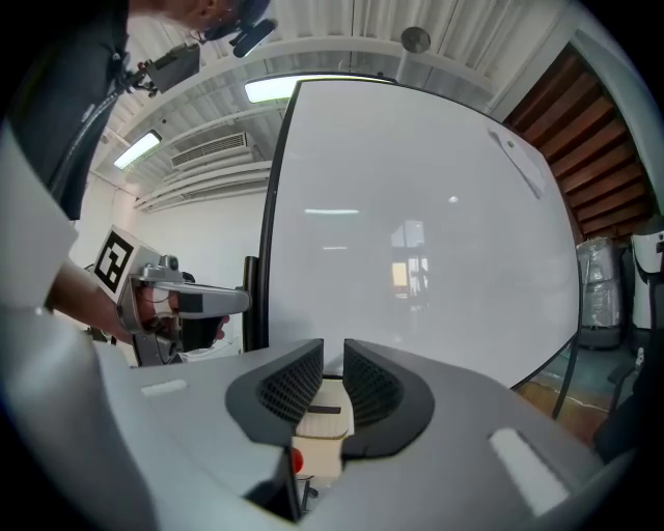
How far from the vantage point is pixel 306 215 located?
0.812ft

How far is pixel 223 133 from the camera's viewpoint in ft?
4.714

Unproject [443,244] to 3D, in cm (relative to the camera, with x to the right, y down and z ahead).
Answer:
(19.4, -3.4, 24.2)

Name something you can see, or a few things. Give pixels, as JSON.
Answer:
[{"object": "eraser", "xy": [320, 412]}, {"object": "small red cap", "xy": [295, 458]}]

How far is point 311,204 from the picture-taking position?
25.0 cm

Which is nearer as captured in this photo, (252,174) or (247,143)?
(247,143)

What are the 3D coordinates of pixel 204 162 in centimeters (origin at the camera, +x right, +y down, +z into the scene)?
(-186.6, -147.7, 165.4)

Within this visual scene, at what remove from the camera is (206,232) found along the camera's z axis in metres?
2.215

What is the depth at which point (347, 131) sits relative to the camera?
0.276 m

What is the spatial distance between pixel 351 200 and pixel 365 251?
0.296 ft

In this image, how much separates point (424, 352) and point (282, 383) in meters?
0.255

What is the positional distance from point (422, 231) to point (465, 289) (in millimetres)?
133

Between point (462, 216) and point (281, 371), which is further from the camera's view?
point (462, 216)

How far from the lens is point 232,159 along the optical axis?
5.518 feet

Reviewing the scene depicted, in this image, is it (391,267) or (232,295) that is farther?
(391,267)

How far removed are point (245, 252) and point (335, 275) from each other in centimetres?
236.7

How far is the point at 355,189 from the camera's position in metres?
0.255

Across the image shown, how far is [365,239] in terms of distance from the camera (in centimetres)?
24.4
